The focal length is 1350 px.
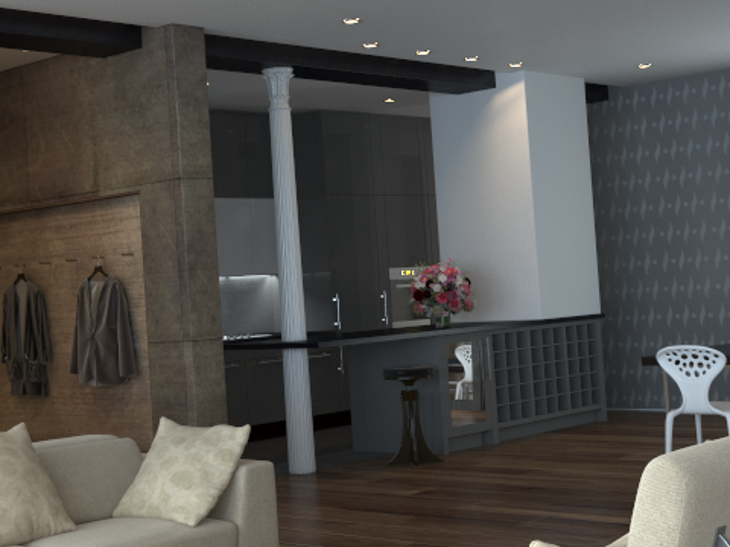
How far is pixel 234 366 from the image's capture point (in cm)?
1164

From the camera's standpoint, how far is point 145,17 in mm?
8035

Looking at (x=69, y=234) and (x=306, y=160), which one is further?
(x=306, y=160)

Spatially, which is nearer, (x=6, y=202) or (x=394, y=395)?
(x=6, y=202)

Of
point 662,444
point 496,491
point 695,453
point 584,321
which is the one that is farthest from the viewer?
point 584,321

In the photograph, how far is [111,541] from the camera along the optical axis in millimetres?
5069

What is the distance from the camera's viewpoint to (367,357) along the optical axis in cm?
1064

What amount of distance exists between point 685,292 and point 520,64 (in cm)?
288

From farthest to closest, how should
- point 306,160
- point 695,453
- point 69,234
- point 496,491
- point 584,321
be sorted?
point 306,160 > point 584,321 > point 69,234 > point 496,491 > point 695,453

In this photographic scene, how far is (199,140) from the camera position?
8.39 m

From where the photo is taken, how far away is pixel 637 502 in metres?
2.53

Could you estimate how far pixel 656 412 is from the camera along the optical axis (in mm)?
12440

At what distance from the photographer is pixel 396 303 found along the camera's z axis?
13.4 metres

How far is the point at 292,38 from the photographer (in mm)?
9076

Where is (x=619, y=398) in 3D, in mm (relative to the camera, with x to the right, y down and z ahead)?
(2364, 1167, 12834)

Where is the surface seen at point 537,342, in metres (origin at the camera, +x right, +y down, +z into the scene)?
(1.42, 0.57, 11.29)

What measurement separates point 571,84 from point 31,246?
195 inches

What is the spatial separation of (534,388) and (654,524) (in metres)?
8.88

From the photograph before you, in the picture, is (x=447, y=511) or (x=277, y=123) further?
(x=277, y=123)

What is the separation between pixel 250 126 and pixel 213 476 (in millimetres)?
7420

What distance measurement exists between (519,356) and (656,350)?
6.47 feet

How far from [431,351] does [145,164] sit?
9.47 feet

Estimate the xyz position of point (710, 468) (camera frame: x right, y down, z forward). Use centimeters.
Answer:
(63, 36, 253)
